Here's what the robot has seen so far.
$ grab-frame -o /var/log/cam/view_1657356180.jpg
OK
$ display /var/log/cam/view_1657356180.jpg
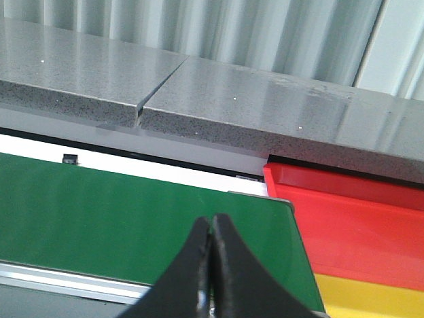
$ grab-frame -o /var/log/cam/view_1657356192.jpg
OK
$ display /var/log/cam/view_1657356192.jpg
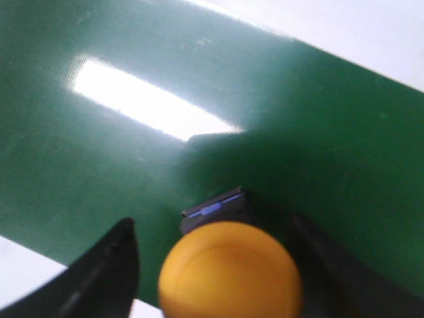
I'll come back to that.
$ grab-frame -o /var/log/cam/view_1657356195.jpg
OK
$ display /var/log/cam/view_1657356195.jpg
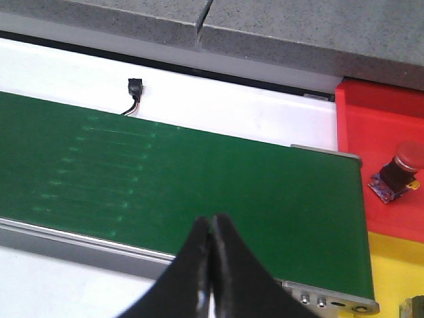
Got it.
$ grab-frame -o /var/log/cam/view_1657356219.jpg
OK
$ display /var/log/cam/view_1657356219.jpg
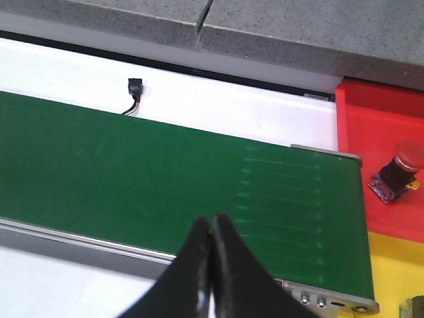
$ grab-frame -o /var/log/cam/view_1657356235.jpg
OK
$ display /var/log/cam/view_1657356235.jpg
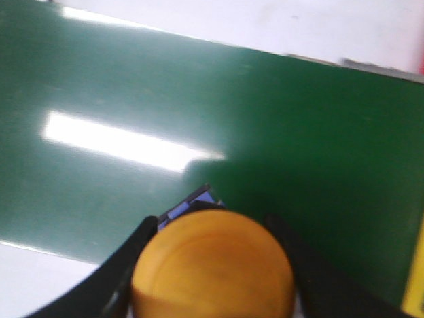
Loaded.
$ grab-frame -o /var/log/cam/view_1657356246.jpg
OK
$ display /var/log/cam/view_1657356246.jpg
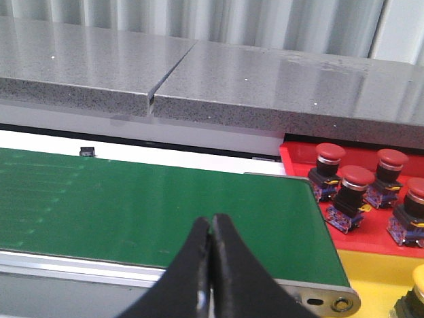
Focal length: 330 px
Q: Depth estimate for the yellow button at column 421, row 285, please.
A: 252 millimeters
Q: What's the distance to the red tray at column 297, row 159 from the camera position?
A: 560 millimeters
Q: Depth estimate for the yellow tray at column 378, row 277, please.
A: 347 millimeters
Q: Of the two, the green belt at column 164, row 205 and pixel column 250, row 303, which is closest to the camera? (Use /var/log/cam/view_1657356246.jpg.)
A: Pixel column 250, row 303
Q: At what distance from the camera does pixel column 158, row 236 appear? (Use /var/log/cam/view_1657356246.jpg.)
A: 280 millimeters
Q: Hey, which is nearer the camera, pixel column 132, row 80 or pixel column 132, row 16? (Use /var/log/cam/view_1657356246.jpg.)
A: Pixel column 132, row 80
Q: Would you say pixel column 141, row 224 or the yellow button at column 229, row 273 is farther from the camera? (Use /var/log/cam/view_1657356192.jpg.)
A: Pixel column 141, row 224
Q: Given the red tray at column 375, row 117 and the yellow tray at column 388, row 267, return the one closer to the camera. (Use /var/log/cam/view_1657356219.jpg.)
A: The yellow tray
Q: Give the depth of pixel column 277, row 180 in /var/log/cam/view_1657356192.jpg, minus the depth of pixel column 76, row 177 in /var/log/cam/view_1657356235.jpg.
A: -40 millimeters
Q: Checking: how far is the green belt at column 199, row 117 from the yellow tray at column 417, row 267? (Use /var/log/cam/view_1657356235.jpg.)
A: 155 millimeters
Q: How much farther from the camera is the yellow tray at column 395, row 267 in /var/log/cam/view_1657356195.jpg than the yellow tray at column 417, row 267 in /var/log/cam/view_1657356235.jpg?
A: 166 millimeters
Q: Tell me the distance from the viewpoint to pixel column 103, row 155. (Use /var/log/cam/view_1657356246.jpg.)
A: 533 millimeters
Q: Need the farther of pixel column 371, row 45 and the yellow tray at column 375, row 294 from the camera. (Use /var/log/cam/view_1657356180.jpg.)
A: Pixel column 371, row 45
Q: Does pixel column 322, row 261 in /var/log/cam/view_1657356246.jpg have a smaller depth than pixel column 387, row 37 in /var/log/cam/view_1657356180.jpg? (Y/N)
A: Y
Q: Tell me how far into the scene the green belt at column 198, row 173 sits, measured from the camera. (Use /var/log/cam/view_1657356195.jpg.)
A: 340 millimeters
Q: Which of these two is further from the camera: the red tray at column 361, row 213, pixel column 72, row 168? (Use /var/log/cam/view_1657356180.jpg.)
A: The red tray at column 361, row 213
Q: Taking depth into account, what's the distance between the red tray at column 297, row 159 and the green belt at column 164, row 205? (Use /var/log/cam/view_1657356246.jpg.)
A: 310 millimeters
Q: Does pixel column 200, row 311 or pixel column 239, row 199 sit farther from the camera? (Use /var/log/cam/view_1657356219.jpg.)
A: Pixel column 239, row 199
